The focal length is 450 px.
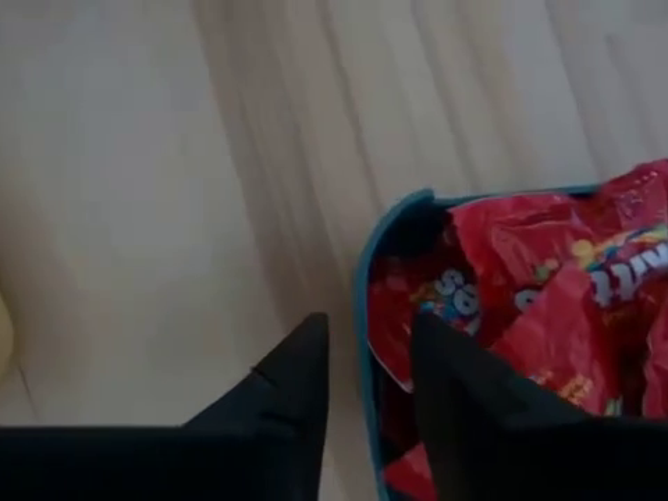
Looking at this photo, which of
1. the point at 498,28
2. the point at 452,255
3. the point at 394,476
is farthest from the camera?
the point at 498,28

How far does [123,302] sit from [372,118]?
0.120m

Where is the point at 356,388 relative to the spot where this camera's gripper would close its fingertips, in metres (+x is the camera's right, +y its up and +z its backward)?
(0.003, -0.035, -0.068)

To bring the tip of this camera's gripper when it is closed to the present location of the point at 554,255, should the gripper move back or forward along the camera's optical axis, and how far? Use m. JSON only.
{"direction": "forward", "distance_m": 0.020}

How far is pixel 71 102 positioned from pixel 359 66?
0.112 metres

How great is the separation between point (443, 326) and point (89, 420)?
142mm

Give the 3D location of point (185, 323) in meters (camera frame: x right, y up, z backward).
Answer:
(-0.057, -0.028, -0.170)

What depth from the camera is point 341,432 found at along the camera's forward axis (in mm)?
176

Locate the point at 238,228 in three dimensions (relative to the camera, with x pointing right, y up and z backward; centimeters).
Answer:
(-3.7, 0.8, -17.4)

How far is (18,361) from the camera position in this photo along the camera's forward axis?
0.530 ft

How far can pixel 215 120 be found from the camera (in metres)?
0.174

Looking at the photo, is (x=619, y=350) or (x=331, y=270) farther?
(x=331, y=270)

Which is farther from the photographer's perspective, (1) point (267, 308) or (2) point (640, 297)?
(1) point (267, 308)

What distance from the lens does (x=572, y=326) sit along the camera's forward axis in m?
0.120

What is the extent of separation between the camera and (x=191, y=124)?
173 millimetres

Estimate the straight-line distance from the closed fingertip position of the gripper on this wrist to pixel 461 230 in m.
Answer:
0.045

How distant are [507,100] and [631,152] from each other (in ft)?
0.193

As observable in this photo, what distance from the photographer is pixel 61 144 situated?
166 millimetres

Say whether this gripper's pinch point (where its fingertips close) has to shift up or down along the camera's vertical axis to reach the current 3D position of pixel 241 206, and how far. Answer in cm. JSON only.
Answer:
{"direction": "up", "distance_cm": 3.6}

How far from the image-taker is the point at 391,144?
0.600ft

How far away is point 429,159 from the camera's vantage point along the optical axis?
18.5cm

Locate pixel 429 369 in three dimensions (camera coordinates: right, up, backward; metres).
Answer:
(0.018, -0.022, -0.085)

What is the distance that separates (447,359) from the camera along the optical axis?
0.256 feet

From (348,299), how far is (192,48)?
4.55 inches

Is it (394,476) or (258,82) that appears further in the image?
(258,82)

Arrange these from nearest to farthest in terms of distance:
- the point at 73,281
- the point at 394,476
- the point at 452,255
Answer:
the point at 394,476, the point at 452,255, the point at 73,281

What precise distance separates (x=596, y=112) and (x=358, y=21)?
0.107m
